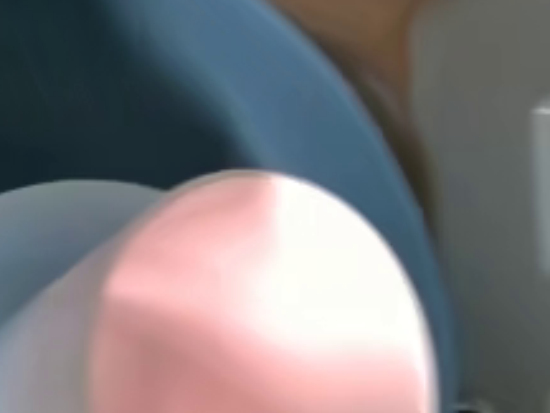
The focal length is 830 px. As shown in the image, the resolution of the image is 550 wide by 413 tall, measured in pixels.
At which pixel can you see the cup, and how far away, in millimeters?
(254, 399), 154 millimeters

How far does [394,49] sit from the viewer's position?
0.33 m

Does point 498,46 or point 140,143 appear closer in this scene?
point 140,143

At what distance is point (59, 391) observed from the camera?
14.1 cm

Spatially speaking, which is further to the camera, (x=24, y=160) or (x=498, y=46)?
(x=498, y=46)

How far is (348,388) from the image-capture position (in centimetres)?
16.0

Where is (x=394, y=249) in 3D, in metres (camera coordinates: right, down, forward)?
(0.035, 0.013, 0.238)

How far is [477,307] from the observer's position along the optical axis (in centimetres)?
27.7

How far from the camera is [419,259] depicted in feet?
0.77

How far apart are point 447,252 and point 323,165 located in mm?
77

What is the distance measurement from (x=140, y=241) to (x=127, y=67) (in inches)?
3.59

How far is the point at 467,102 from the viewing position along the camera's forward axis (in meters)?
0.30

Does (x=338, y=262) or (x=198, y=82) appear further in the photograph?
(x=198, y=82)

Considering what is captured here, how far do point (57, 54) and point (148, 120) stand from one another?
0.03 meters

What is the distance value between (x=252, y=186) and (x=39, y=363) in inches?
2.02

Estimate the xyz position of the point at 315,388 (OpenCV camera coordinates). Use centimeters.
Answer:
(0.8, 3.6, 15.9)

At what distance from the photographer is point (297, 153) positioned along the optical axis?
0.785 feet

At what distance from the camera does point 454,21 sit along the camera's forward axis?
1.049 ft
